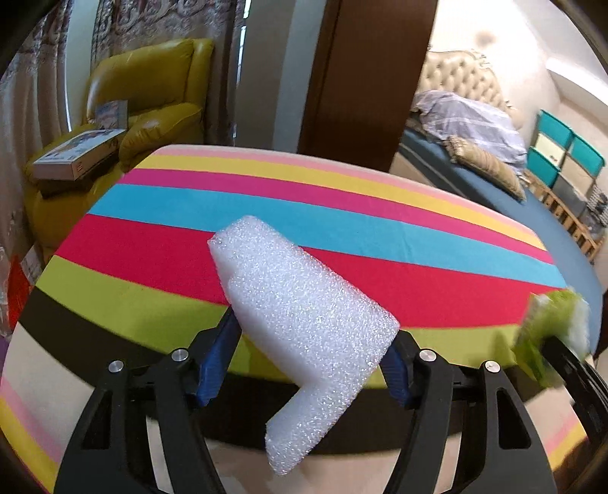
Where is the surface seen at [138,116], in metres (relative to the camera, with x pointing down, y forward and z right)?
(-0.715, 0.844, -0.886)

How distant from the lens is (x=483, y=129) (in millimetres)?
1156

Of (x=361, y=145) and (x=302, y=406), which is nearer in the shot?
(x=302, y=406)

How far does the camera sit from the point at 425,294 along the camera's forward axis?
0.593 ft

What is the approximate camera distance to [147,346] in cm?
11.5

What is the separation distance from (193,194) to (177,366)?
0.208 meters

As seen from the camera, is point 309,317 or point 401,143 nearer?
point 309,317

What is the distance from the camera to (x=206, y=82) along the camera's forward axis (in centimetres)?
97.7

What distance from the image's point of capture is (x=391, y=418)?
0.108 meters

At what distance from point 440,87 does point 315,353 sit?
2166mm

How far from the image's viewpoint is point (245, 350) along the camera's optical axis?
0.423ft

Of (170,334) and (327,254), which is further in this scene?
(327,254)

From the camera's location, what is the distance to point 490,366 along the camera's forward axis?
0.193ft

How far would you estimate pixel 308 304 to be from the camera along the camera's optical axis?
81 mm

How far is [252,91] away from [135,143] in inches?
31.66

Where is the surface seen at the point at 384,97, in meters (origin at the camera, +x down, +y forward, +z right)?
(-0.383, 0.467, 0.195)

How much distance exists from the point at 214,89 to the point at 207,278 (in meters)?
1.471
